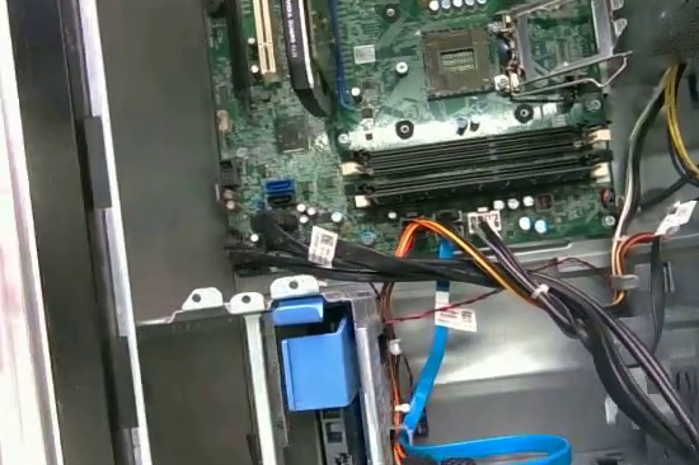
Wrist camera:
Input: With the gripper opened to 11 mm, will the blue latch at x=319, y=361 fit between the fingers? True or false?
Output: False
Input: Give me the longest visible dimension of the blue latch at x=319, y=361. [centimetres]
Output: It comes to about 4.0 cm.
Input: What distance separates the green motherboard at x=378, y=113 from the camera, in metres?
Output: Looks like 0.317 m.
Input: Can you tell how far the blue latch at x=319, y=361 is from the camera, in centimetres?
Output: Somewhere near 17.9 cm.
